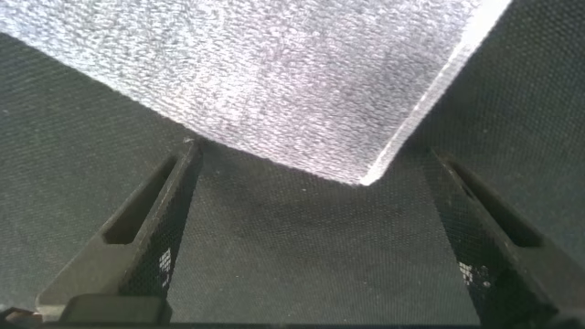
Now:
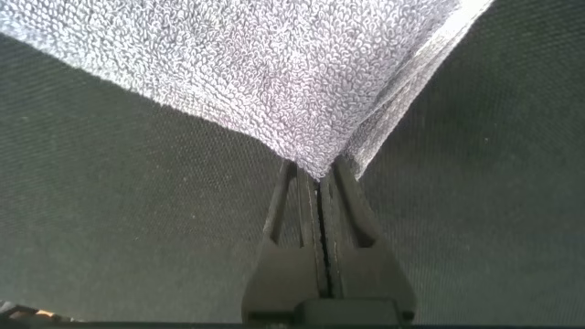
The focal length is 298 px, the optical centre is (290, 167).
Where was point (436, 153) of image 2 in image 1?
[433, 145]
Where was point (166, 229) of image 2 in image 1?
hidden
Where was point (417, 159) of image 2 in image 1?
[414, 151]
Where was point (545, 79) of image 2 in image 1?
[546, 68]
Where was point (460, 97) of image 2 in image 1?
[458, 86]
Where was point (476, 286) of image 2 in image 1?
hidden
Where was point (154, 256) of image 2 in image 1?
hidden
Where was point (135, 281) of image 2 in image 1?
hidden
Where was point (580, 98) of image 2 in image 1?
[582, 87]
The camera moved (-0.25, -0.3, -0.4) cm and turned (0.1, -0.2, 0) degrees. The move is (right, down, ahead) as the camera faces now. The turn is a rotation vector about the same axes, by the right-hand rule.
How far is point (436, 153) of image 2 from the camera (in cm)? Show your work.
Match in image 1: (433, 145)
Lens distortion: small
Corrected for the turn = (433, 145) rotated by (-0.1, 0.2, 0) degrees = (434, 145)
Shift in y = 145 − 153 = -8 px, too small to triangulate
Depth ≈ 13.3 cm
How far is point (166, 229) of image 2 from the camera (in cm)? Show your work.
Match in image 1: hidden, so can't triangulate
Depth ≈ 16.2 cm
